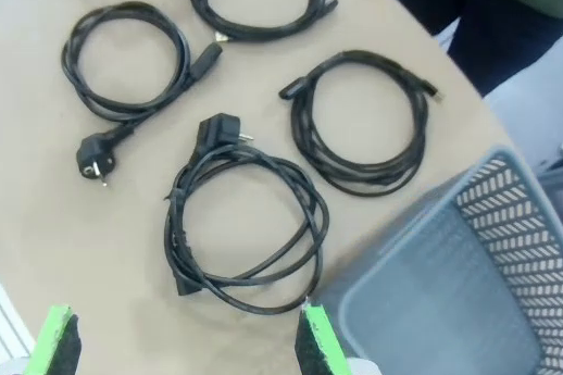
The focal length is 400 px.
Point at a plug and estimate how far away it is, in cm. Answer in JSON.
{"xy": [96, 159], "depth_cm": 35.9}
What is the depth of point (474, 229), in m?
0.396
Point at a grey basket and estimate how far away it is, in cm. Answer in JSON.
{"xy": [467, 299], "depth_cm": 38.9}
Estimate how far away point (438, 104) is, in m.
0.438
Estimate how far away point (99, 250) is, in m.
0.370
